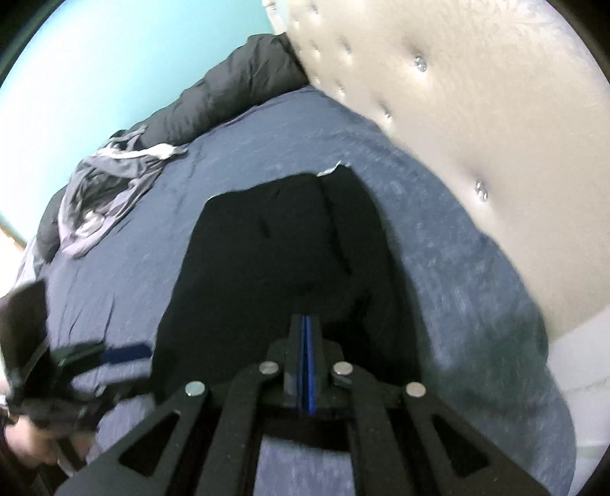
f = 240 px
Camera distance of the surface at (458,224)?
It's roughly 181 mm from the lens.

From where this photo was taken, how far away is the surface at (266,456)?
138 mm from the camera.

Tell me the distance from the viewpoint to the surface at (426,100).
Close to 170 mm.

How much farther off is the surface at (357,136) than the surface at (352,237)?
Approximately 134 mm.

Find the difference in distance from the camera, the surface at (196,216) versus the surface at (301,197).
Roughly 154 mm.

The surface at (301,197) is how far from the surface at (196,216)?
Somewhere around 245 mm.

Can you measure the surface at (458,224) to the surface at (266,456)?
My estimate is 256 mm.

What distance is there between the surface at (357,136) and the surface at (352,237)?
Close to 225 mm.

